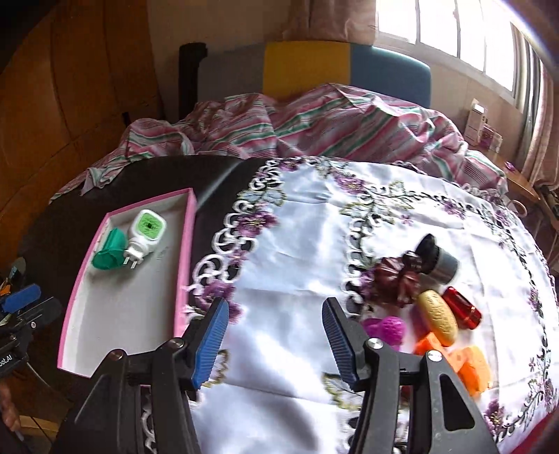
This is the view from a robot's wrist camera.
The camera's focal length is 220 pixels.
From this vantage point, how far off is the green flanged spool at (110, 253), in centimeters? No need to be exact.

24 centimeters.

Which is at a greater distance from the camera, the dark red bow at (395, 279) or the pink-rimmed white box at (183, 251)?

The pink-rimmed white box.

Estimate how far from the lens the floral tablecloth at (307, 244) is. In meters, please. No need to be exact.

0.29 meters.

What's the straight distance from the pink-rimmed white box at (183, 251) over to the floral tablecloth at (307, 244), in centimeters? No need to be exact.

16 centimeters.

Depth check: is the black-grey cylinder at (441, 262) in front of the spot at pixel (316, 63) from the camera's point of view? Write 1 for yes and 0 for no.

1

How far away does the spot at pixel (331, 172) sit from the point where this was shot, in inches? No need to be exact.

16 inches.

